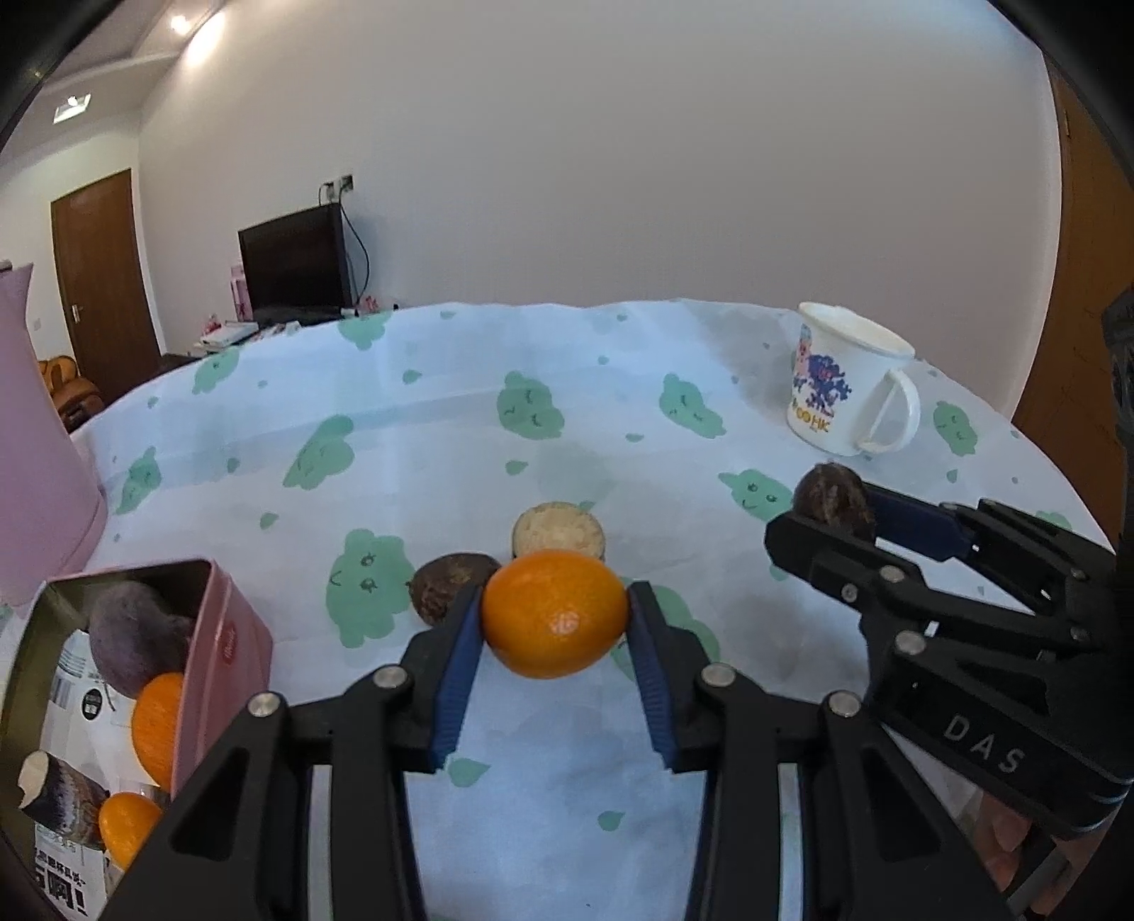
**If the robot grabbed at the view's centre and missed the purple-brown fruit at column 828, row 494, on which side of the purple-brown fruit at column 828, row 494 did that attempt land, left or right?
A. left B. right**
A. left

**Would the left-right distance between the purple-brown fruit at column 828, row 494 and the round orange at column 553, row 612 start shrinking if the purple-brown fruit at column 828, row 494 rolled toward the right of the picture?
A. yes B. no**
B. no

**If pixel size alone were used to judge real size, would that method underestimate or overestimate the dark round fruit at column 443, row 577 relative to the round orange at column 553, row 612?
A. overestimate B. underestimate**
B. underestimate

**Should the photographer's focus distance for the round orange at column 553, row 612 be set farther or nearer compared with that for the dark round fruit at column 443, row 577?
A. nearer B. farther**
A. nearer

